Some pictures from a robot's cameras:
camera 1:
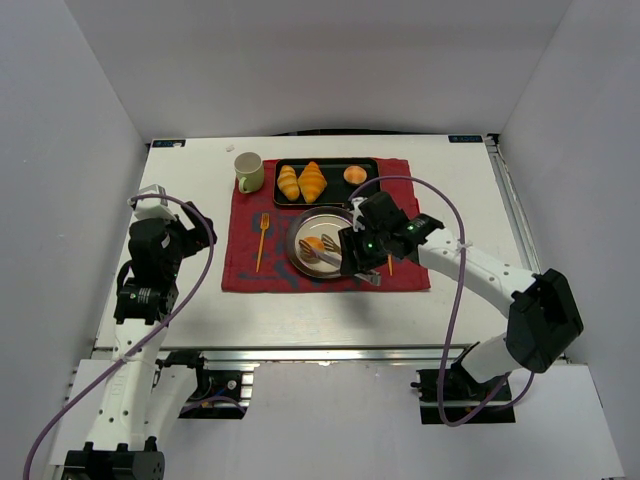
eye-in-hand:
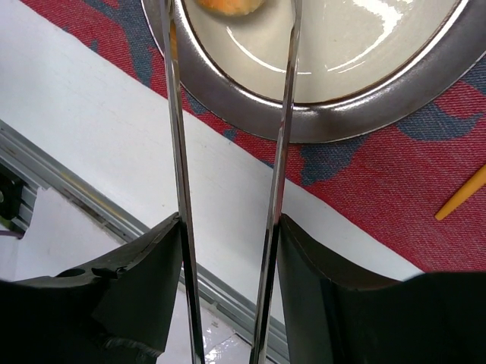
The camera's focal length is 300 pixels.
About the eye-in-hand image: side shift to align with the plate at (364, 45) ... right 8 cm
